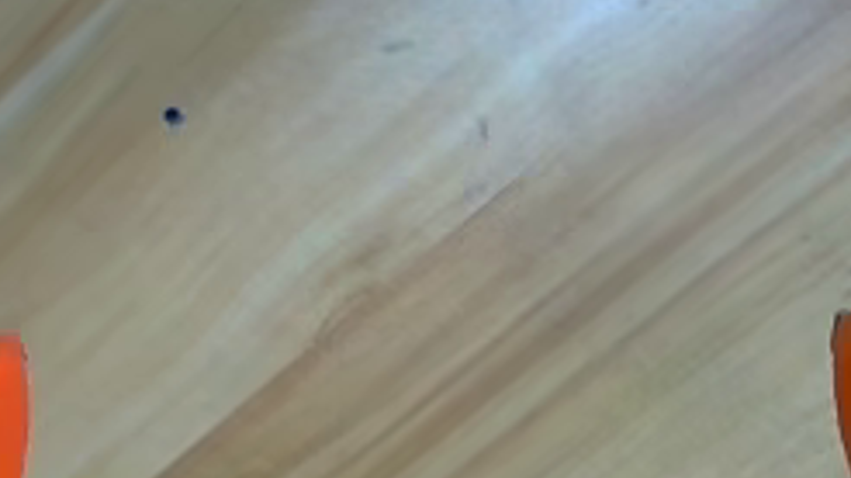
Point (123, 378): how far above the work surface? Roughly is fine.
0.00 m
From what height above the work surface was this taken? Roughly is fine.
0.24 m
